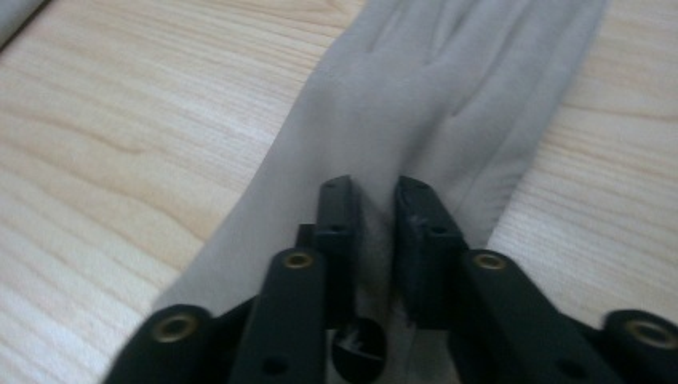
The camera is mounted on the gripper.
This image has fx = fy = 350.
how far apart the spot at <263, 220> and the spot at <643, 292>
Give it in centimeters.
12 cm

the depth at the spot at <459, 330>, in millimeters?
71 mm

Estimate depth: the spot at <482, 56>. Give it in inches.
5 in

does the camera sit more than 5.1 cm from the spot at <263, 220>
Yep

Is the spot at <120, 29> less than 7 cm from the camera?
Nope

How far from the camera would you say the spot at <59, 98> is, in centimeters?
14 cm

